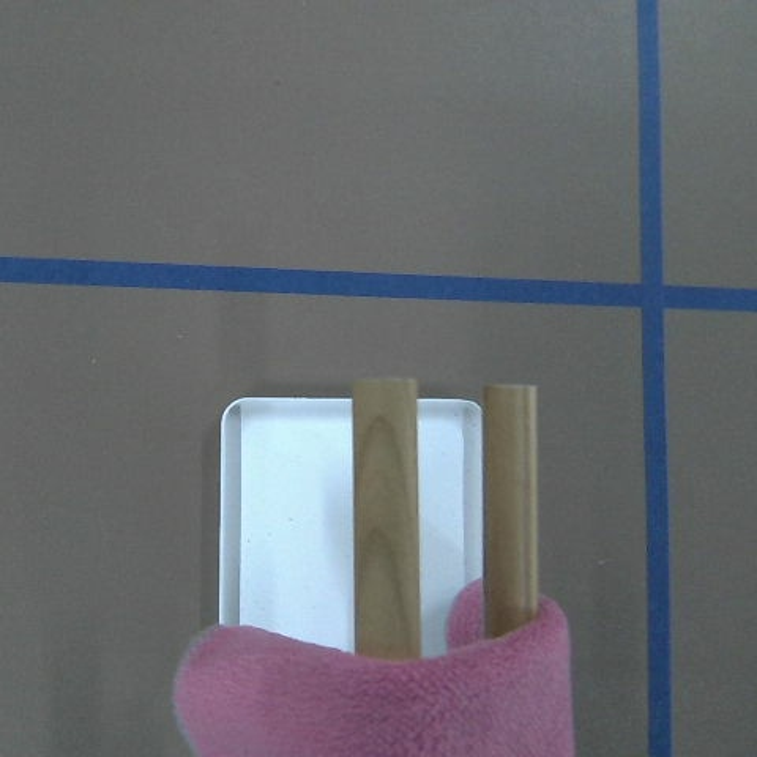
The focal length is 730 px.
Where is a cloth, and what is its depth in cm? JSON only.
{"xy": [261, 693], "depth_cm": 17.6}
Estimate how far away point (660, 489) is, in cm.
31.3
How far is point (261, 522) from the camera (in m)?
0.288
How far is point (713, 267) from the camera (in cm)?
32.1
